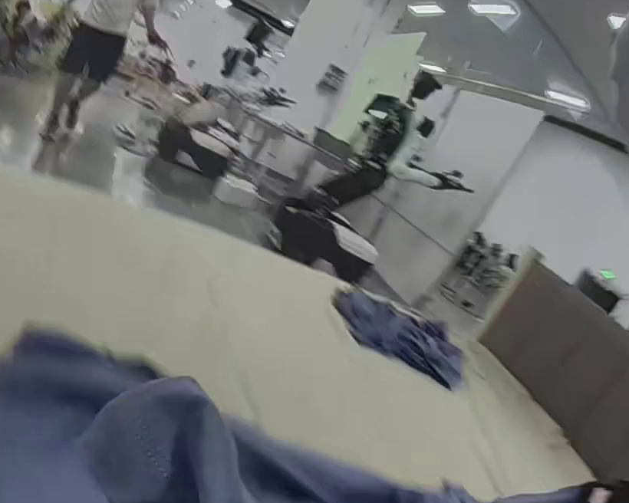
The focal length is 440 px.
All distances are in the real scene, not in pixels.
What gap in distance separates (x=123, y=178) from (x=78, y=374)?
8.932 ft

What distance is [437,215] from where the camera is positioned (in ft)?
10.904

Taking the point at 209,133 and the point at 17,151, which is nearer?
the point at 17,151

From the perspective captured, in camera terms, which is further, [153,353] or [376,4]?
[376,4]

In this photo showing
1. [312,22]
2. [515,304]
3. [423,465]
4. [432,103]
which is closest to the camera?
[423,465]

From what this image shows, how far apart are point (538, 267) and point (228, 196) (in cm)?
253.9

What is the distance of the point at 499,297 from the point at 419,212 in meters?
2.106

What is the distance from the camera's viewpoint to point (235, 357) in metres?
0.482

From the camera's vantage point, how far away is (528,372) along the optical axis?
1.253 metres

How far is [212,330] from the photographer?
51.1 centimetres

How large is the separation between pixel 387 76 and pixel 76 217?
3848 mm

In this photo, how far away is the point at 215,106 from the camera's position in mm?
3854

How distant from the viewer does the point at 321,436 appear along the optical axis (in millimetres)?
430

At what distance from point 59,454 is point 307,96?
627.5cm

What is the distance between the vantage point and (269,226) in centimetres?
336.9

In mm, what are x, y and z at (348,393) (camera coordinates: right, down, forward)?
(49, 184, 556)

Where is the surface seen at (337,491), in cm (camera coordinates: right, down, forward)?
(2.6, 19.8, 32.8)

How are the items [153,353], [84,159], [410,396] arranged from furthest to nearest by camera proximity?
[84,159] > [410,396] > [153,353]

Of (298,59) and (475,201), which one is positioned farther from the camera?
(298,59)

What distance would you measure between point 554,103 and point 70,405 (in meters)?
9.944

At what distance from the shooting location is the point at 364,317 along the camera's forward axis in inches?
32.90

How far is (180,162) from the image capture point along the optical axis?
3.855m

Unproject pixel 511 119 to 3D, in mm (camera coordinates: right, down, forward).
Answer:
(1449, -991, 2983)
